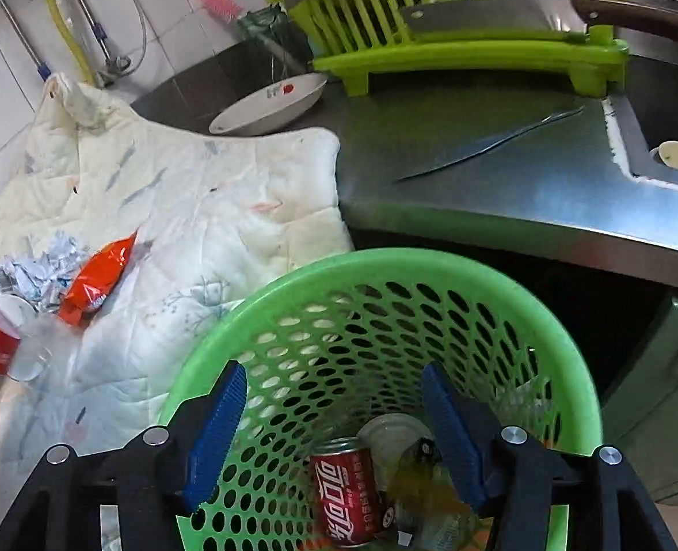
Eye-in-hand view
How much larger is the depth of the surface at x=235, y=151 than that of the surface at x=410, y=316, in mm? Roughly is fine. -> Around 102 mm, I think.
How much larger is the depth of the surface at x=262, y=62 than that of the surface at x=394, y=179, in mm? Roughly is fine. -> Around 343 mm, I think.
How much larger is the depth of the surface at x=200, y=196 than that of the surface at x=455, y=516, in mm? Roughly is fine. -> Around 79 mm, I think.
How far does the camera sit from the surface at x=316, y=510, in mm? Roughly is fine. -> The camera is 310 mm from the surface at x=316, y=510.
